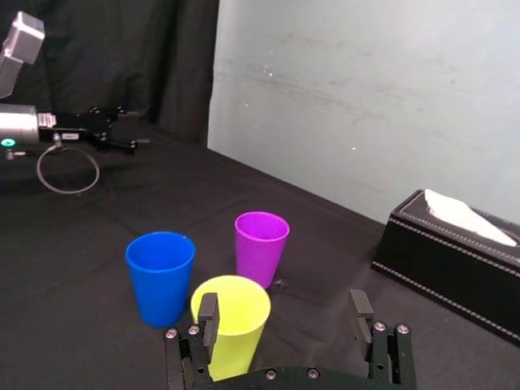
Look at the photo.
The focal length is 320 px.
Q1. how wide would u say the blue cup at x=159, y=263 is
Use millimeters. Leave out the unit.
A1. 55

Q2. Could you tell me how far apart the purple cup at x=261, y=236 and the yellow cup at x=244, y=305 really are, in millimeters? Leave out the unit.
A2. 131

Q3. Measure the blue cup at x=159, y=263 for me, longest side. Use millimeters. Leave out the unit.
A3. 93

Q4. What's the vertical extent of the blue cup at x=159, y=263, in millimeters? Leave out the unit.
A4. 83

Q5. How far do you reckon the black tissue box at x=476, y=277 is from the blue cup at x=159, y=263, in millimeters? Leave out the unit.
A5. 366

